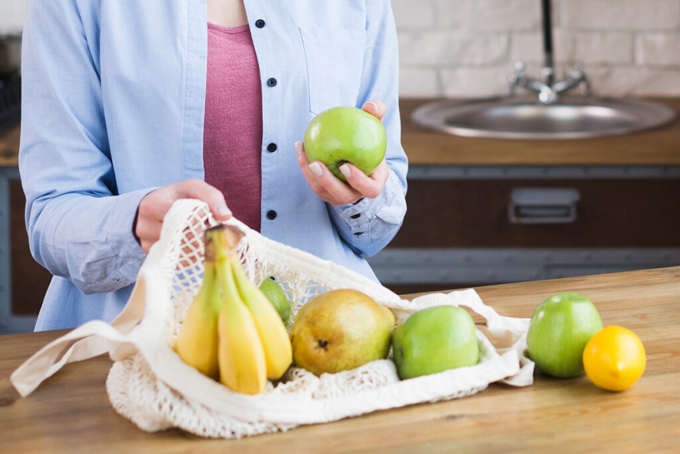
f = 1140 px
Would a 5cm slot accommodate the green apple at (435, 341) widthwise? nope
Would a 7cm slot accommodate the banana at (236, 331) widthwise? yep
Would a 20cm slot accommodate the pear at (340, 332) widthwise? yep
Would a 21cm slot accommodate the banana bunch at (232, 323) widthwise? yep
